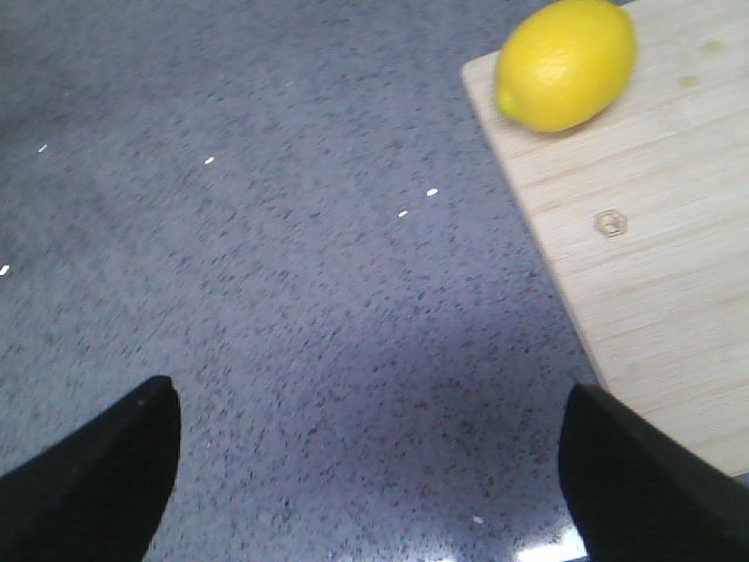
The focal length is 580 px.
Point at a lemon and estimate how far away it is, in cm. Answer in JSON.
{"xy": [565, 63], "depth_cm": 30.6}
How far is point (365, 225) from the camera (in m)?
0.38
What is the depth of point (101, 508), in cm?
8.4
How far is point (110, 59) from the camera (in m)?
0.47
